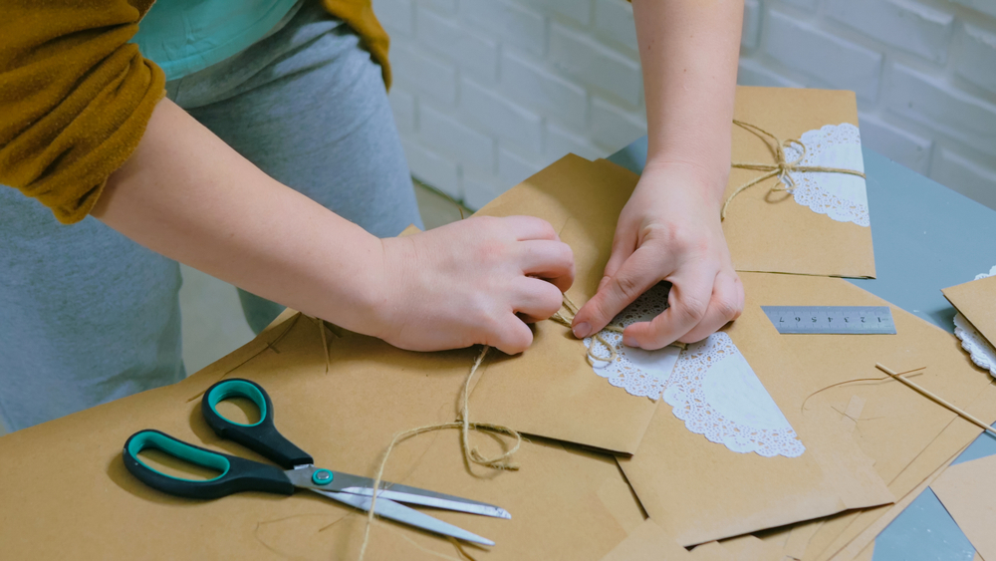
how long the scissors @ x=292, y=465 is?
0.201 m
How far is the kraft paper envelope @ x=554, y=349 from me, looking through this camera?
0.591 m
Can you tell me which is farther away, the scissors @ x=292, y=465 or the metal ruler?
the metal ruler
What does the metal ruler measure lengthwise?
0.078 m
